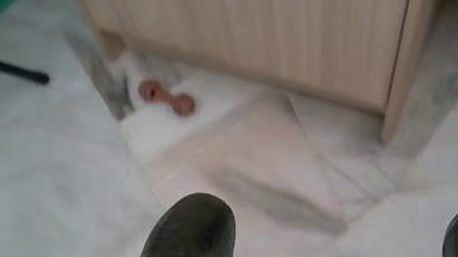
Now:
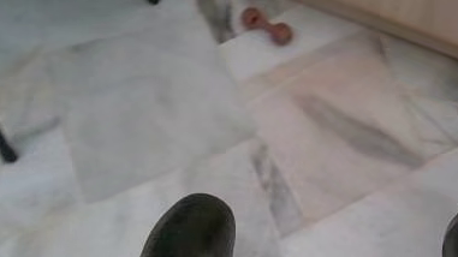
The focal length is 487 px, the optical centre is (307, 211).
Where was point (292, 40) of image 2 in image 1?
[196, 109]
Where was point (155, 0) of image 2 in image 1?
[45, 80]
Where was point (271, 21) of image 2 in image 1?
[171, 91]
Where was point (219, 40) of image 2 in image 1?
[118, 116]
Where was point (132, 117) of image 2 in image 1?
[29, 215]
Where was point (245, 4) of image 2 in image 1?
[142, 75]
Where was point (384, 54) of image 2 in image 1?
[293, 113]
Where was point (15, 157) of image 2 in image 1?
out of view
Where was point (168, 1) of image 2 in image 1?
[60, 79]
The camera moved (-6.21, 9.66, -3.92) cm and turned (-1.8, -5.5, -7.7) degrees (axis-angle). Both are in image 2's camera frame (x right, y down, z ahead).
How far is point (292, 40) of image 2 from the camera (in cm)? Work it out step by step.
Match in image 1: (196, 109)
Lens distortion: small
Without the rotation = (196, 109) rotated by (1.8, 5.5, 7.7) degrees = (259, 84)
Disparity in y = 84 - 40 = 44 px
Pixels from centre = 84 - 211 = -127 px
Depth = (focal length * move down - pixels from centre * move ahead) / disparity = (487 * 9.66 - (-127) * (-3.92)) / 44 = (4704.42 - 497.84) / 44 = 4206.58 / 44 = 95.6 cm
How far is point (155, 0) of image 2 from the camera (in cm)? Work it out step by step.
Match in image 1: (45, 80)
Lens distortion: small
Without the rotation = (45, 80) rotated by (1.8, 5.5, 7.7) degrees = (120, 40)
Disparity in y = 40 - 0 = 40 px
Pixels from centre = 40 - 211 = -171 px
Depth = (focal length * move down - pixels from centre * move ahead) / disparity = (487 * 9.66 - (-171) * (-3.92)) / 40 = (4704.42 - 670.32) / 40 = 4034.1 / 40 = 100.9 cm
